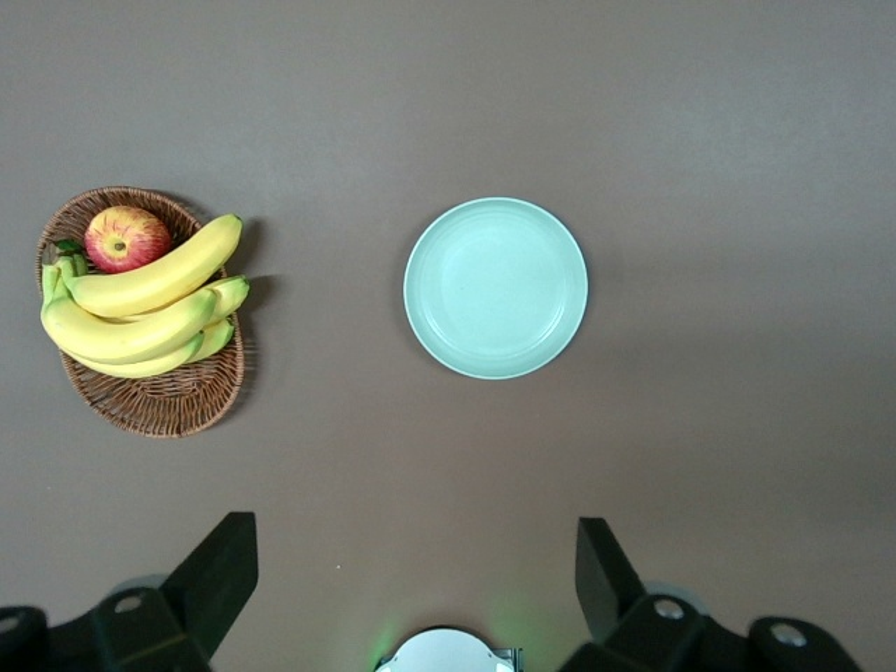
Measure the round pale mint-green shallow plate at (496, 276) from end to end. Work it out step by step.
Real size ≈ 20.0 cm
Edge pixels: (403, 288), (587, 288)
Size in the image = 587 - 403 = 184 px
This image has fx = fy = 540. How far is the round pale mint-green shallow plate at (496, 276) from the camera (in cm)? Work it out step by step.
Distance = focal length * real size / size in the image = 540 * 20.0 / 184 = 58.7 cm
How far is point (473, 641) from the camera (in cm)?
71.5
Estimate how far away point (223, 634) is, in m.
0.128
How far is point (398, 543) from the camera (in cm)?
69.2
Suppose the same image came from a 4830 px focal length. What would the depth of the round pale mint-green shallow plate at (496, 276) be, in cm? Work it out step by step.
Distance = focal length * real size / size in the image = 4830 * 20.0 / 184 = 525.0 cm
